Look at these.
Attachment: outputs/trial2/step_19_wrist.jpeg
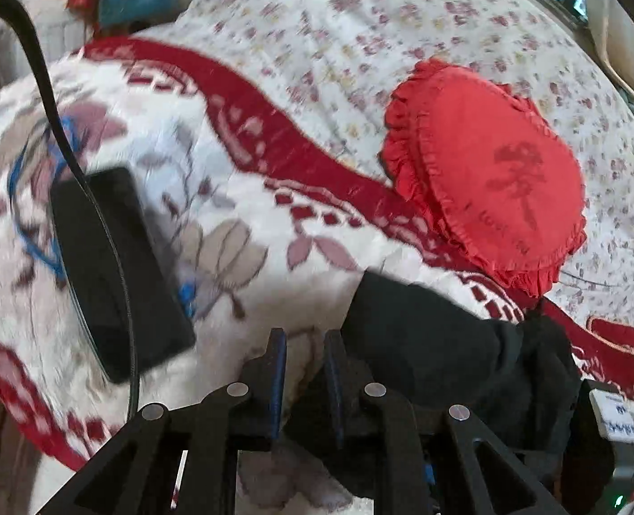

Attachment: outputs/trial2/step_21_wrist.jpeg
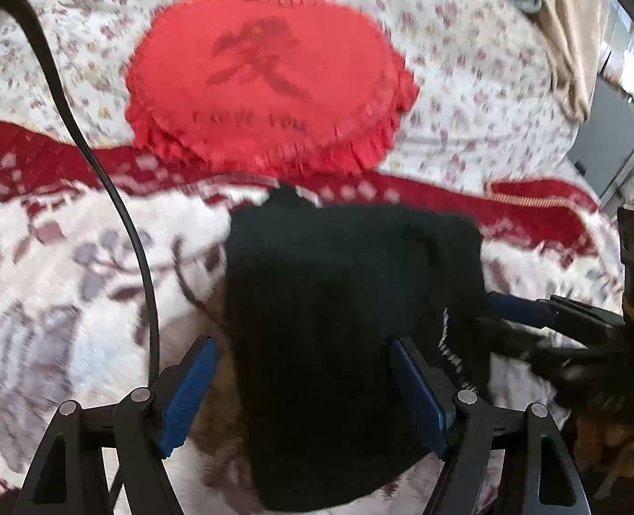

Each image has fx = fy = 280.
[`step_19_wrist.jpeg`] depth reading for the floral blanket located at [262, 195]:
0.301 m
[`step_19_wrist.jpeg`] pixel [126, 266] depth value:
0.162 m
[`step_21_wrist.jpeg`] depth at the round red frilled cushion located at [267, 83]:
0.272 m
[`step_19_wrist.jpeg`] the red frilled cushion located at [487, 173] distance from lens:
0.313 m
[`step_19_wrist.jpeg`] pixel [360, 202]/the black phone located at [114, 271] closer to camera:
the black phone located at [114, 271]
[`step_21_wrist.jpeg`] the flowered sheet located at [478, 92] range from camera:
0.469 m
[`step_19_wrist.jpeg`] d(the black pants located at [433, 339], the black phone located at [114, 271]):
0.233 m
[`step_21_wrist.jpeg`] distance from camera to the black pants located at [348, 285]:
0.144 m
